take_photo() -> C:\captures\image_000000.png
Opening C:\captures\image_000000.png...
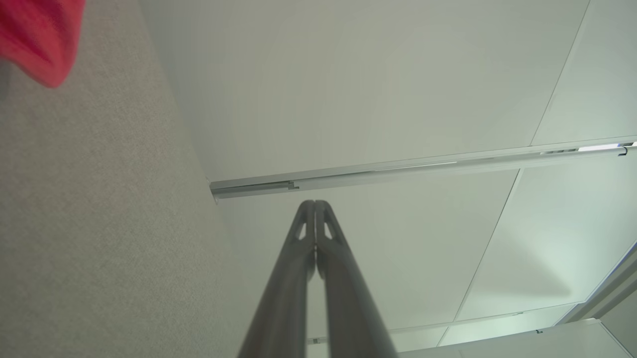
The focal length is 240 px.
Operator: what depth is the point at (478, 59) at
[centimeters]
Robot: 51.2
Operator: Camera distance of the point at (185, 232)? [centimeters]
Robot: 29.1
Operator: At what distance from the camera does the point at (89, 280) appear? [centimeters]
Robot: 15.7
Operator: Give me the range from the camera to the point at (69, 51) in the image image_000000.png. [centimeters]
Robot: 11.0
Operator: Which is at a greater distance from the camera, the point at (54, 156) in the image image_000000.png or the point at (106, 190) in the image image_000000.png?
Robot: point at (106, 190) in the image image_000000.png
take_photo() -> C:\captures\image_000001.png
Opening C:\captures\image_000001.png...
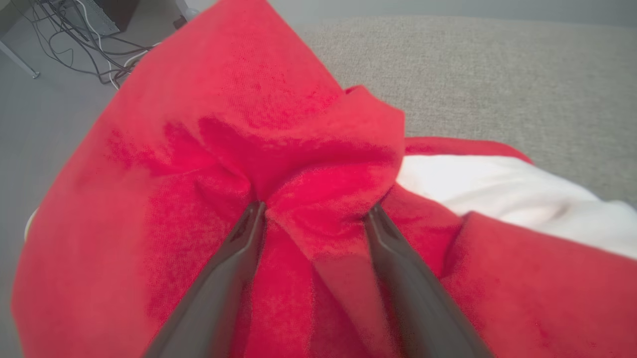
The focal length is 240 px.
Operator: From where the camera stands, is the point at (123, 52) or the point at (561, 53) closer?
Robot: point at (561, 53)
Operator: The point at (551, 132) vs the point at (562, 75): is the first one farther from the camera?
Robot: No.
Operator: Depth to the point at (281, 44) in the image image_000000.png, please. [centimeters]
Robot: 48.0
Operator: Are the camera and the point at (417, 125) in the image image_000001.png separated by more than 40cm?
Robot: No.
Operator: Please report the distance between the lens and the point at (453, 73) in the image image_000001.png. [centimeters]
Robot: 19.1
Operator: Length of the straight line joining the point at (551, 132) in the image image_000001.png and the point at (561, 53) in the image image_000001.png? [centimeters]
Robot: 9.3
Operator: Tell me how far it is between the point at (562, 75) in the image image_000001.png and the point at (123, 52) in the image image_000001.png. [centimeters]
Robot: 121.0
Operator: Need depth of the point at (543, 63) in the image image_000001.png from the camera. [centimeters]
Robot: 18.4
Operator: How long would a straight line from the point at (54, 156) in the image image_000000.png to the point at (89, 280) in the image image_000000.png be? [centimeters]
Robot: 8.3
